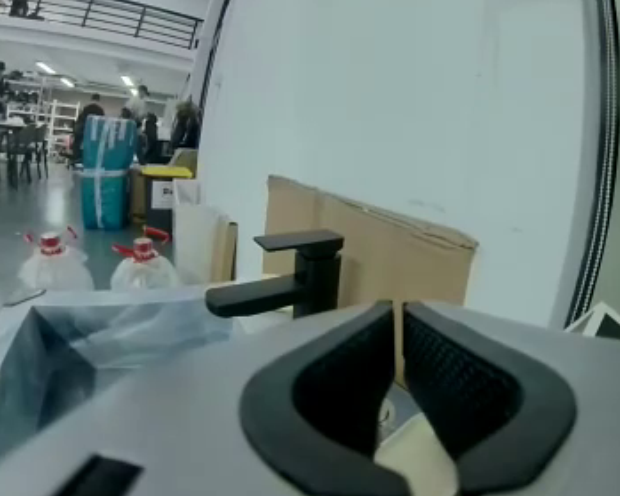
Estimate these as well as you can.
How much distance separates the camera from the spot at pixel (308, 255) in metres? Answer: 0.328m
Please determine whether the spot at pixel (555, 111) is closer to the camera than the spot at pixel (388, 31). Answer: Yep
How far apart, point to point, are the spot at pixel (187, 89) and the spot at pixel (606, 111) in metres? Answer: 5.977m
